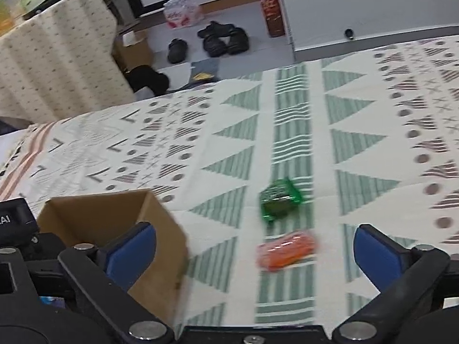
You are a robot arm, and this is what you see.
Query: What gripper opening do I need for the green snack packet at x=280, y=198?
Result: around 45 millimeters
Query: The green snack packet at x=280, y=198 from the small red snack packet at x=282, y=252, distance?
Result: around 63 millimeters
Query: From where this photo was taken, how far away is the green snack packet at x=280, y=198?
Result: around 366 millimeters
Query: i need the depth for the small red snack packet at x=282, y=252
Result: around 322 millimeters
